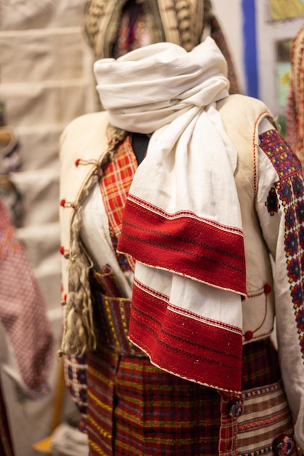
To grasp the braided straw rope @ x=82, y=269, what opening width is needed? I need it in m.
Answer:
I'd say 0.037 m.
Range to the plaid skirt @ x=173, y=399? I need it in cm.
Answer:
I'd estimate 157.2 cm.
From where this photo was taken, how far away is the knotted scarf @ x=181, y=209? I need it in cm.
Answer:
Its depth is about 146.4 cm.
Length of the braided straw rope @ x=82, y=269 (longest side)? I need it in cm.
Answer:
My estimate is 42.7 cm.
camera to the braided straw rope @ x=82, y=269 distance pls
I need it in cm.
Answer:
I'd say 164.6 cm.
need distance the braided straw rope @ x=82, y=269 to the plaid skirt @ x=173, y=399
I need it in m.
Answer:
They're about 0.291 m apart.
